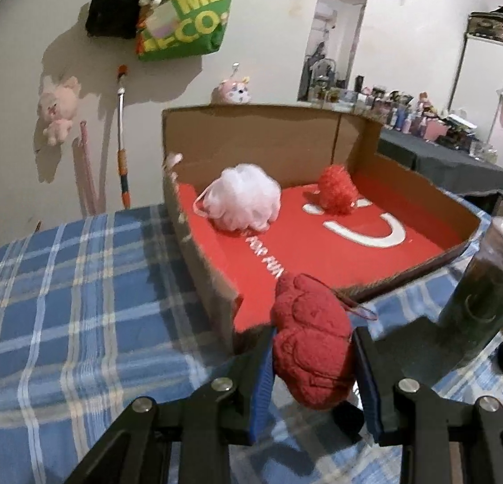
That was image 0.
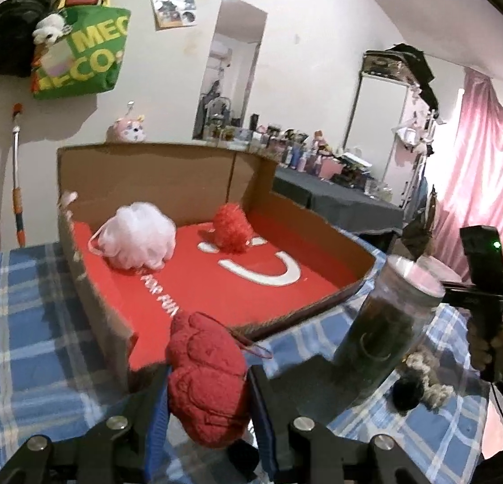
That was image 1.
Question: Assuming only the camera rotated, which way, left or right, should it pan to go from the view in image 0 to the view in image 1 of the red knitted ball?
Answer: Right

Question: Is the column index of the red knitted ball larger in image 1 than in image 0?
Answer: No

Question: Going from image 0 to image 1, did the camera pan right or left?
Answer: Right

